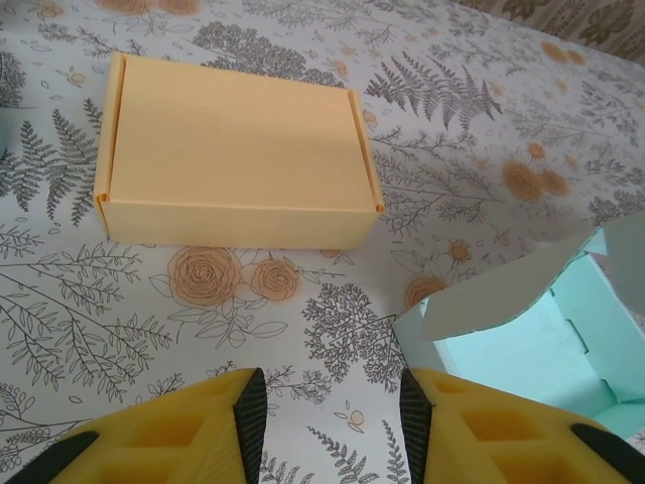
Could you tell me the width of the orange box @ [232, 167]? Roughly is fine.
6 inches
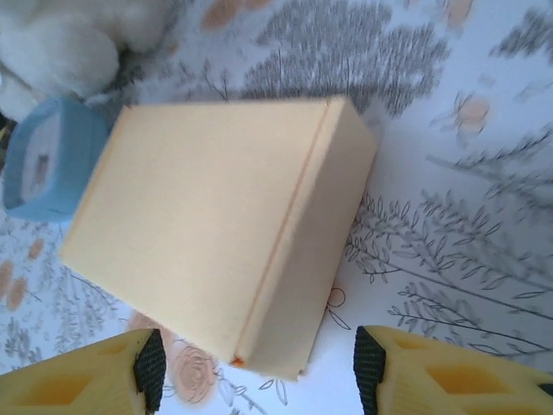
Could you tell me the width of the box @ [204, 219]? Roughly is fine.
4 inches
